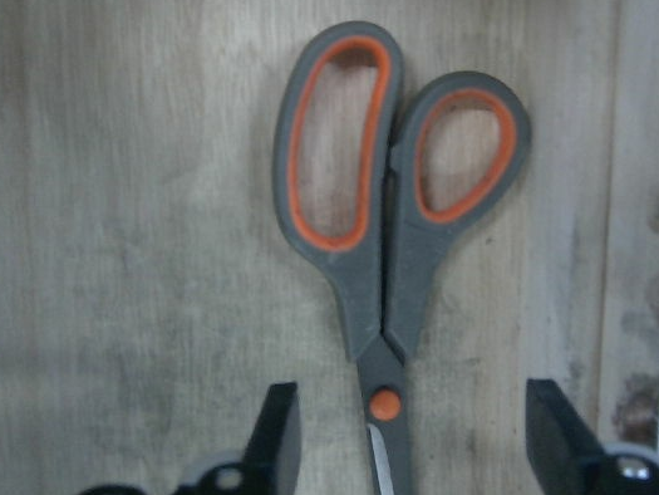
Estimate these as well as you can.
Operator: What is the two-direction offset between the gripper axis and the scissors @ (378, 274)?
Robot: The sideways and vertical offset from the gripper's axis to the scissors @ (378, 274) is 9 millimeters to the left and 32 millimeters up.
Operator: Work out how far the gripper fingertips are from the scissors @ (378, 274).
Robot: The gap from the gripper tips to the scissors @ (378, 274) is around 41 millimeters.
